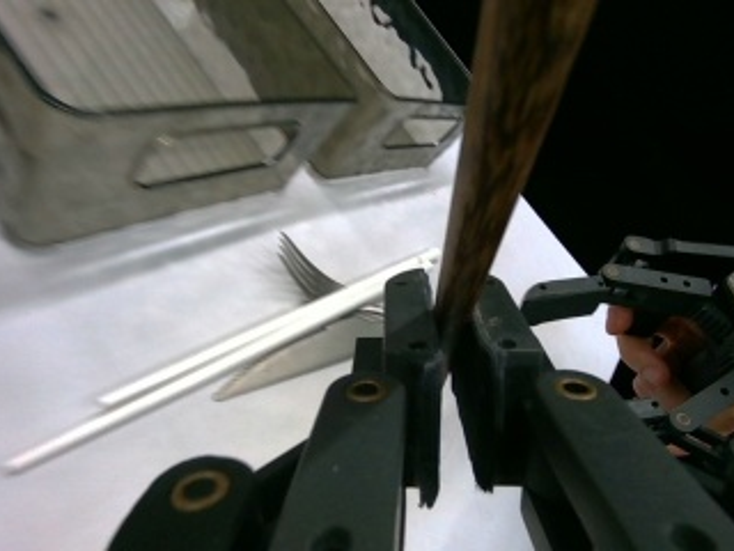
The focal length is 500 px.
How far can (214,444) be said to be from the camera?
20.0cm

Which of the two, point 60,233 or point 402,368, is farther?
point 60,233

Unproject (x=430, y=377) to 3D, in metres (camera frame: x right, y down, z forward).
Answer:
(0.010, 0.016, 0.077)

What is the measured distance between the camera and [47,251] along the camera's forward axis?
0.203 meters

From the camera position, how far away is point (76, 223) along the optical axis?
7.89 inches

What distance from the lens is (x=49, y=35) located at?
0.856ft

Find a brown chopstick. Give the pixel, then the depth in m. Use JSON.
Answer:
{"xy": [510, 127], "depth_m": 0.049}

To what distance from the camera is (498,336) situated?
0.080 metres

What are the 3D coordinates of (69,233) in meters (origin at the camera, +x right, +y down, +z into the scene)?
(-0.117, -0.017, 0.204)

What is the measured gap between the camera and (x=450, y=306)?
0.081 m

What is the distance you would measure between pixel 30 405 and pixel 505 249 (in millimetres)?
363

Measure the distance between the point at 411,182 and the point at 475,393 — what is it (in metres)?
0.336

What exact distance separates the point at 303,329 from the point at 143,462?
96 mm

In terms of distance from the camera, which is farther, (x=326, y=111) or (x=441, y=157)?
(x=441, y=157)

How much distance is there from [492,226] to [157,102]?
270 millimetres

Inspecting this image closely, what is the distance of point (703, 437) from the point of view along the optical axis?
186 millimetres

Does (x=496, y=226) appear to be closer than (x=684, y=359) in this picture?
Yes

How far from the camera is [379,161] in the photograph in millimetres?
357
